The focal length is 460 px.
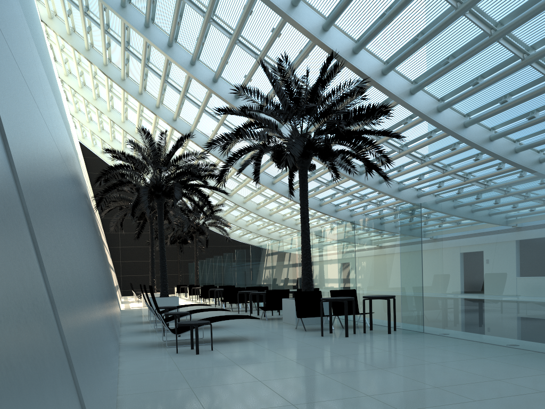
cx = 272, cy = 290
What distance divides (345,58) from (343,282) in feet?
18.9

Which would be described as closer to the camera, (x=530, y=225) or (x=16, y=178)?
(x=16, y=178)

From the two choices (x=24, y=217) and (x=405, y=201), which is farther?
(x=405, y=201)

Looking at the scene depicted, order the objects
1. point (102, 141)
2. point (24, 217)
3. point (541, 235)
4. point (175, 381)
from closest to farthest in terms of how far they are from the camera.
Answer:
point (24, 217)
point (175, 381)
point (541, 235)
point (102, 141)

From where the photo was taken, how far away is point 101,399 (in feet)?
11.5

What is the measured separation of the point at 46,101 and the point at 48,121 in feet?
3.57

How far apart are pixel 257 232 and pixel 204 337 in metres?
27.2

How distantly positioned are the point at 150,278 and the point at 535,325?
59.8 feet

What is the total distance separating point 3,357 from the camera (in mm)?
1408

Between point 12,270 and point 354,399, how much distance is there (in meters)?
3.53

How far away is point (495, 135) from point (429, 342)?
8.11 meters

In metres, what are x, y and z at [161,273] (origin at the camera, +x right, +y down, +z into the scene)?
(-4.00, -0.63, 16.74)

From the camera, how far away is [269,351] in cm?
772

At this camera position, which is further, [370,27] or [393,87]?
[393,87]

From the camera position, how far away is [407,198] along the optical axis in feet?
64.4

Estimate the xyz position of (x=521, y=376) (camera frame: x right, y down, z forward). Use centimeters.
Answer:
(287, 99, 535)

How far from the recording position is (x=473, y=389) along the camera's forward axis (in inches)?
192

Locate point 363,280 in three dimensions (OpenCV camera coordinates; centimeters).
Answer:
(231, -25, 1181)

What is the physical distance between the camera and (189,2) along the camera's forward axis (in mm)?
13824

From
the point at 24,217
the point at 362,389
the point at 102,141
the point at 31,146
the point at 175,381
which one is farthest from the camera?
the point at 102,141

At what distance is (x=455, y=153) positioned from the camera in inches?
583

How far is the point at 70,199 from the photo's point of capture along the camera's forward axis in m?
6.37

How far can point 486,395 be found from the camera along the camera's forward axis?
15.1ft
